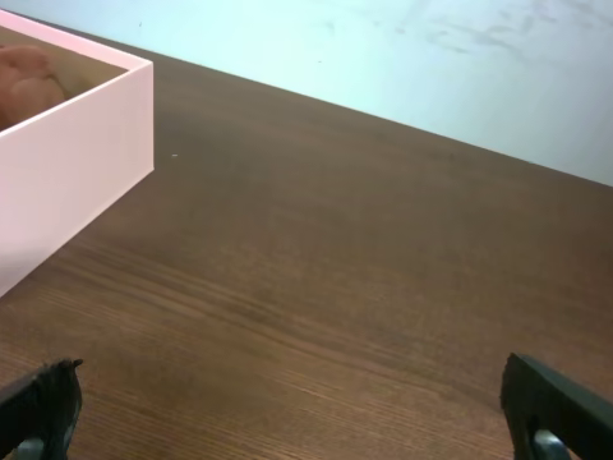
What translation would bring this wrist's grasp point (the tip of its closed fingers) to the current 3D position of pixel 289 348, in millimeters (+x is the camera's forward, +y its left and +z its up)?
(185, 6, -45)

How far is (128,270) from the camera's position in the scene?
0.294 meters

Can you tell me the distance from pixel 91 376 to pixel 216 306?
3.54 inches

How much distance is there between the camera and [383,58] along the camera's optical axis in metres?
0.557

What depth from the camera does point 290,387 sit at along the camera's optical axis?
0.848 ft

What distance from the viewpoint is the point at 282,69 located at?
588 millimetres

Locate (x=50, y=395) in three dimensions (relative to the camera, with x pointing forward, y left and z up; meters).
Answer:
(0.080, 0.052, -0.033)

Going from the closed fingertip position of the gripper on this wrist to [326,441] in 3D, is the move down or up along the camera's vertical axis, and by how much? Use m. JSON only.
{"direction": "down", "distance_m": 0.087}

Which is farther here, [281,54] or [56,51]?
[281,54]

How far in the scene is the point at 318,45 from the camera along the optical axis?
56.1 cm

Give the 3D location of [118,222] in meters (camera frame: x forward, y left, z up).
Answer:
(0.326, 0.153, 0.006)

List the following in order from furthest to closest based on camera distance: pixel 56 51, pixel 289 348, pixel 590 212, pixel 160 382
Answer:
pixel 590 212, pixel 56 51, pixel 289 348, pixel 160 382

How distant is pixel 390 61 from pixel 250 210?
31.8 cm

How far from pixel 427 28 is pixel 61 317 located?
51.5cm

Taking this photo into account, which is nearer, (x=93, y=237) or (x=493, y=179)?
(x=93, y=237)

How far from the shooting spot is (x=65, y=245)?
0.296 metres

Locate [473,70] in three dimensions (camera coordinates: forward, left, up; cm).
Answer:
(54.8, -21.5, 20.6)

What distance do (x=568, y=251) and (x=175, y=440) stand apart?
42.9 centimetres

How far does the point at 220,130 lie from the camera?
47.2 cm

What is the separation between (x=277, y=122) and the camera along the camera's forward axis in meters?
0.521

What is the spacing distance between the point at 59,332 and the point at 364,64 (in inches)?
19.26

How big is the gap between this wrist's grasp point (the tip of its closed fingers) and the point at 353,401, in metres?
0.186

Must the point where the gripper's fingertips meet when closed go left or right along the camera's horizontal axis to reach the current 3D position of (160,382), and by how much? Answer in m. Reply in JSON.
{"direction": "left", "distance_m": 0.080}

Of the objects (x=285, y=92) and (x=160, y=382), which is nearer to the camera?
(x=160, y=382)

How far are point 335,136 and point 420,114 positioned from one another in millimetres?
146

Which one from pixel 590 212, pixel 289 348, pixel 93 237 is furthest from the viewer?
pixel 590 212

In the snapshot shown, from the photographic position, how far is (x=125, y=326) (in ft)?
0.853
